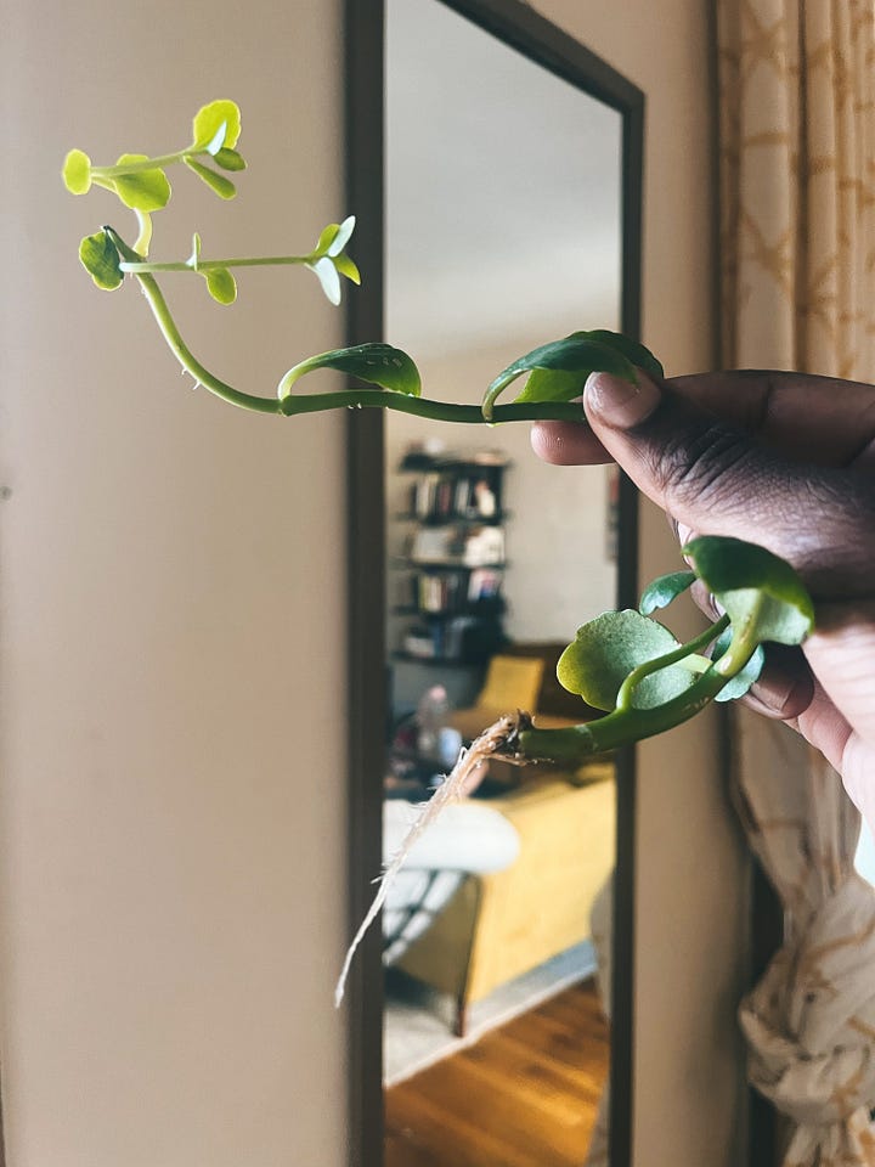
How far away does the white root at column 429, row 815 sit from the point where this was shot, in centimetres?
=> Roughly 25cm.
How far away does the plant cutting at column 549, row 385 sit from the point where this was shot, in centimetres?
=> Roughly 31cm.
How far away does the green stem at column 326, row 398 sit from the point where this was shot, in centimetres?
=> Roughly 29cm.
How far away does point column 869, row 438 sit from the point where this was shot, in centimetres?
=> Roughly 35cm.
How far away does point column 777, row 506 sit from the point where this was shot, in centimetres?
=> Roughly 27cm.
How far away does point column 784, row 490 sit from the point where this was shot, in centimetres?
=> Roughly 27cm.
